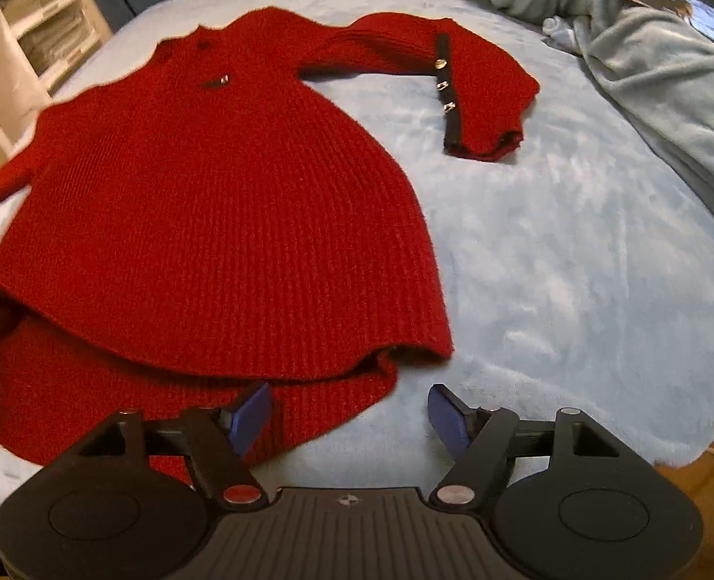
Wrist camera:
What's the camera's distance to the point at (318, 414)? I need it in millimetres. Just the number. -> 182
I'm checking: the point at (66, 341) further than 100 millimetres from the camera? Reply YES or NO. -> YES
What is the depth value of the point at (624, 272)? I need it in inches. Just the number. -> 8.2
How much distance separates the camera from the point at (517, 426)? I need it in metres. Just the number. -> 0.084
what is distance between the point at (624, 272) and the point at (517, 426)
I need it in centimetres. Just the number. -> 20.0
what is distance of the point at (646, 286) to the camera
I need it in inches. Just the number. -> 7.9
